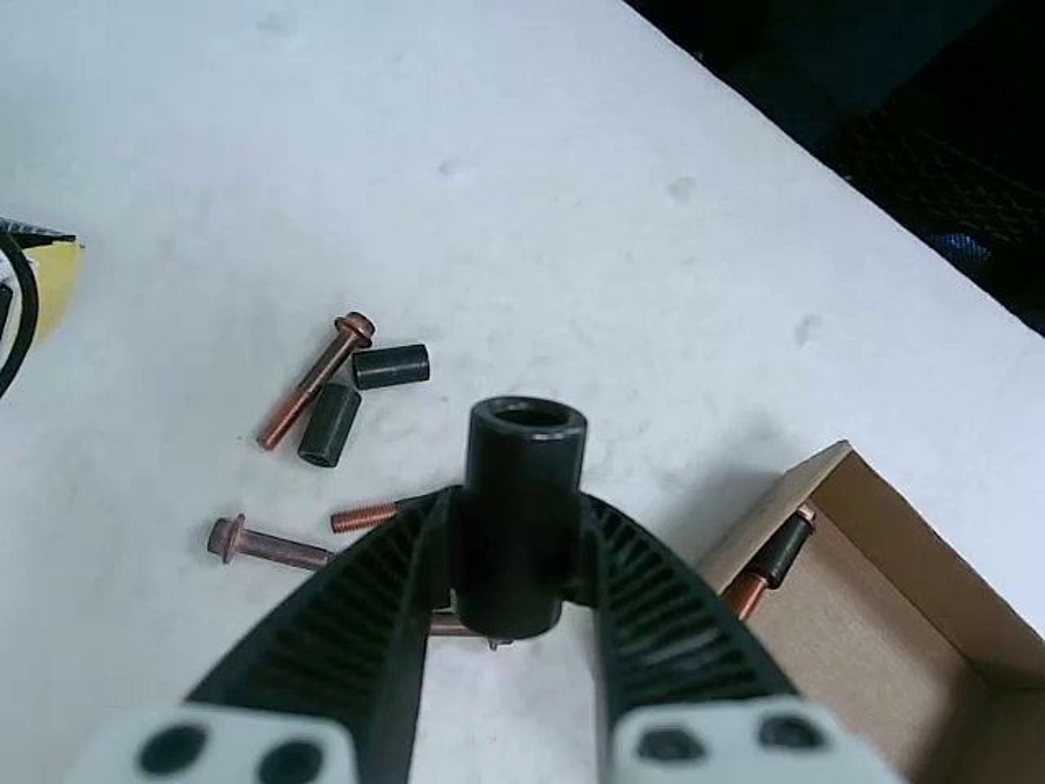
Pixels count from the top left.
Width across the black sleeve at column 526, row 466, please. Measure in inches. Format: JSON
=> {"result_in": 0.9}
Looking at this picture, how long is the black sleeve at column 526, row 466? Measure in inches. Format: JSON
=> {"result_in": 1.7}
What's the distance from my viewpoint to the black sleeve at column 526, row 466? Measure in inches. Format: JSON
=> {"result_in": 4.7}
